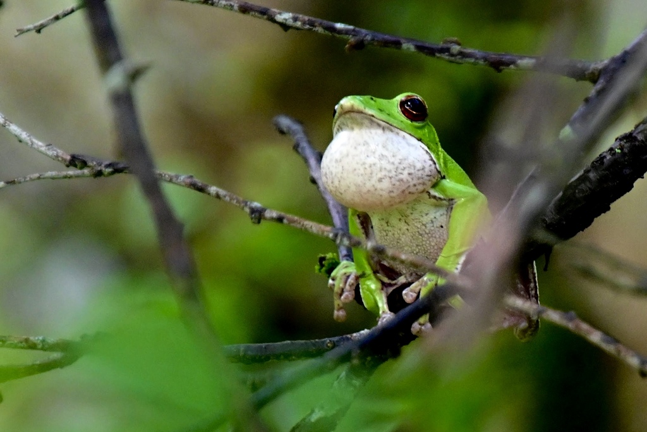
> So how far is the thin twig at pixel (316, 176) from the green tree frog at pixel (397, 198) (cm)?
5.0 centimeters.
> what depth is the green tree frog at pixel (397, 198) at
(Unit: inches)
8.0 inches.
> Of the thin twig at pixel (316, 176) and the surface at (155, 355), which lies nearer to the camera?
The surface at (155, 355).
